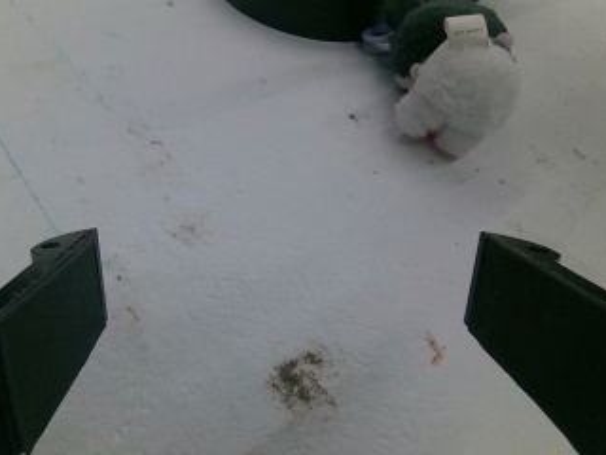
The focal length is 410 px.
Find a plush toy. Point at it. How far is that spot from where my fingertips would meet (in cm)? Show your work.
Where the fingertips would meet: pixel (279, 254), depth ≈ 11.4 cm
Plush toy: pixel (457, 71), depth ≈ 19.6 cm
Forward = object depth − fingertip depth = 19.6 − 11.4 = 8.2 cm
Right of the fingertips ≈ 9.2 cm
Down from the fingertips ≈ -8.2 cm
Straight-line distance = √(forward² + right² + down²) = √(8.2² + 9.2² + (-8.2)²) = 14.8 cm
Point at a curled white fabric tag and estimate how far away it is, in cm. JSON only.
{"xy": [466, 27], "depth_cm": 19.4}
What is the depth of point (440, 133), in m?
0.218
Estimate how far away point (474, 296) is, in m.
0.095
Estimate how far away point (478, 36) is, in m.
0.194
